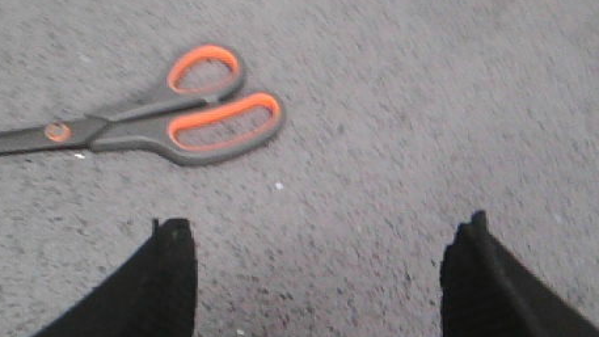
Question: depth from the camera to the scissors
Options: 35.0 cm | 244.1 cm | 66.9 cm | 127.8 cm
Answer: 35.0 cm

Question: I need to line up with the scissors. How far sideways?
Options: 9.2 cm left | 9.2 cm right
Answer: 9.2 cm left

